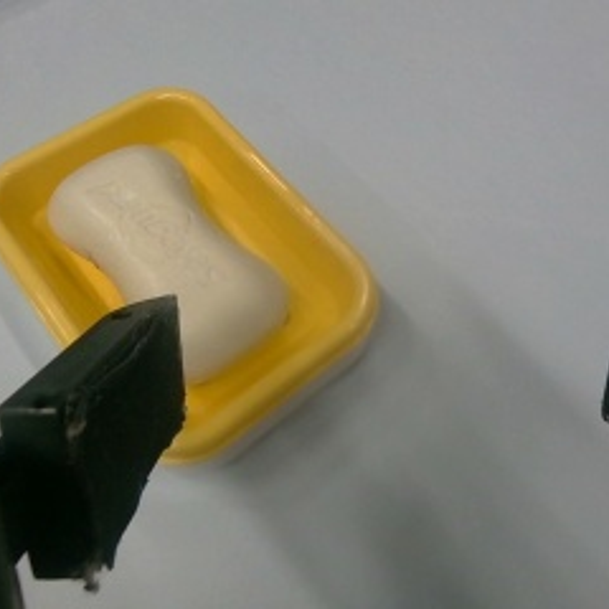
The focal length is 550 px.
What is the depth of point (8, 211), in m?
0.19
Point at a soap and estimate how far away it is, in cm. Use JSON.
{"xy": [128, 219], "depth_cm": 18.0}
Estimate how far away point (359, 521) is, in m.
0.18
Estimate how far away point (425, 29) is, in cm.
29.5
